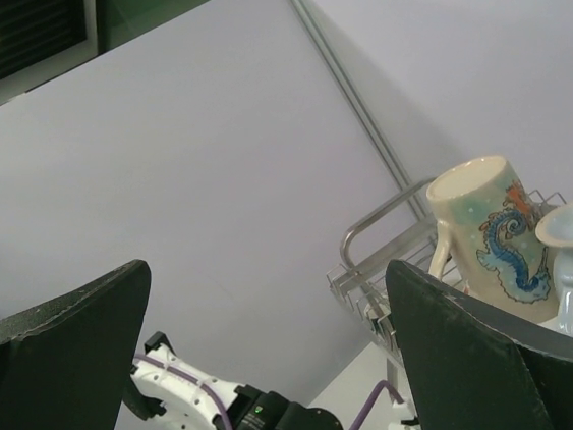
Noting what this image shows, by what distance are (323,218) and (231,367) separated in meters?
0.433

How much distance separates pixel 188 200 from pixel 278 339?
1.347 feet

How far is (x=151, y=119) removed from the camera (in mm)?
875

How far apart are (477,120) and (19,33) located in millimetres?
2850

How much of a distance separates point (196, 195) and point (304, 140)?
313mm

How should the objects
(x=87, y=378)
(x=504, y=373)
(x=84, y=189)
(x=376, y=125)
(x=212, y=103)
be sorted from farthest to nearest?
(x=376, y=125) → (x=212, y=103) → (x=84, y=189) → (x=87, y=378) → (x=504, y=373)

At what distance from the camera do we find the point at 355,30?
93.6cm

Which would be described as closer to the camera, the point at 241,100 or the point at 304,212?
the point at 241,100

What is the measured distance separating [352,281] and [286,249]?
435 millimetres

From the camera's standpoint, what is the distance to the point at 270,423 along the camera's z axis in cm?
46.9

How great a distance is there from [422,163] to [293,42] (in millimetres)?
458

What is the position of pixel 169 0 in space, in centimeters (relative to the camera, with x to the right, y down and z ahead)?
(-54.7, -100.2, 183.1)

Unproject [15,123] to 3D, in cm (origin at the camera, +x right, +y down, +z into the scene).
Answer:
(-53.9, -18.1, 77.1)

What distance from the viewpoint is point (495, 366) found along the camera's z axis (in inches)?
3.08

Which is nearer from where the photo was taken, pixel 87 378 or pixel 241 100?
pixel 87 378

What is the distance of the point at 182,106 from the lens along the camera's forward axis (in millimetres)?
903

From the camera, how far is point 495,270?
1.155 ft

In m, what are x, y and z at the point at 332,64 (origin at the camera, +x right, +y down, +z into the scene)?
(0.119, -0.392, 1.039)

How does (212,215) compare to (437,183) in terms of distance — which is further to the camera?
(212,215)

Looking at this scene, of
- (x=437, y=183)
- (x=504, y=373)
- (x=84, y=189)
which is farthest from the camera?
(x=84, y=189)

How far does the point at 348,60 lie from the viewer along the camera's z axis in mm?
1015

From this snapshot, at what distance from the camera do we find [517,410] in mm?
71

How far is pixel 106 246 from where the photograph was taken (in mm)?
839
